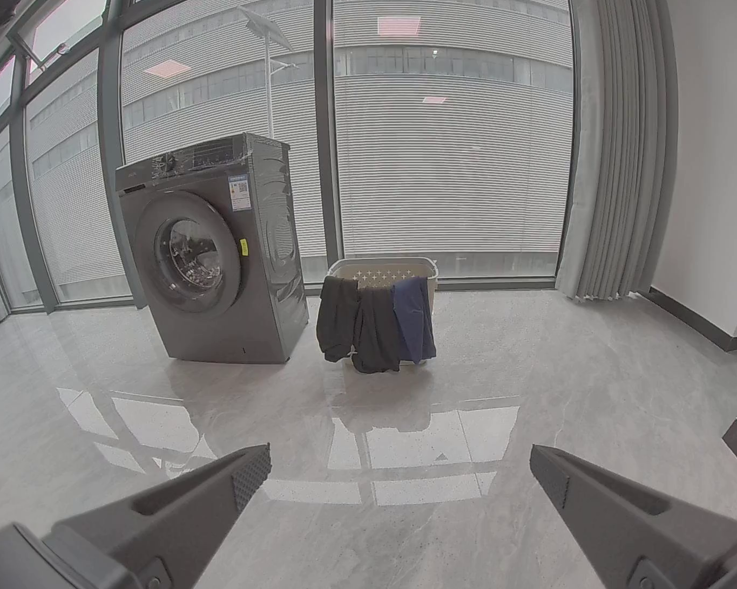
The washing machine at (215,250) from the point at (462,431), distance? -> 1014 millimeters
In this picture, how far from the camera is the washing machine at (215,250)? -> 950 millimeters
What is the depth value of the point at (276,101)? -> 1348 millimeters
